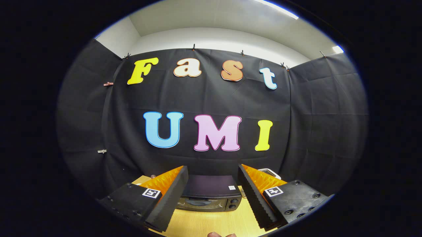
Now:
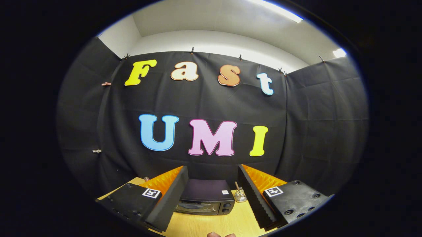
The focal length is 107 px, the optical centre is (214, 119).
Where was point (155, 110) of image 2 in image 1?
[160, 107]
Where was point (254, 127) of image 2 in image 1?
[259, 122]
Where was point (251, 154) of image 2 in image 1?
[256, 148]
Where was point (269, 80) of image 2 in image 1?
[272, 74]
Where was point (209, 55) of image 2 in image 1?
[211, 51]
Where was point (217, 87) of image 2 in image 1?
[220, 82]
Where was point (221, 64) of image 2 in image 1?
[223, 60]
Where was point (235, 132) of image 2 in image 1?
[240, 127]
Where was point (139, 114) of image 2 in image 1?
[143, 112]
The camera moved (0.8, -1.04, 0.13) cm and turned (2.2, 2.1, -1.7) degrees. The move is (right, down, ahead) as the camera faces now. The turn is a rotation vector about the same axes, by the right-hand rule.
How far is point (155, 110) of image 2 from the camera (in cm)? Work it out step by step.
Same point in image 1: (160, 107)
Lens distortion: too large to triangulate
Depth: about 71.0 cm
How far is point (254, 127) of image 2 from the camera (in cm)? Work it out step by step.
Same point in image 1: (259, 122)
Lens distortion: small
With the camera's turn undone = (259, 122) rotated by (-2.2, -2.1, 1.7) degrees = (254, 127)
Parallax in x = 254 - 254 = 0 px, too small to triangulate
Depth: about 82.5 cm
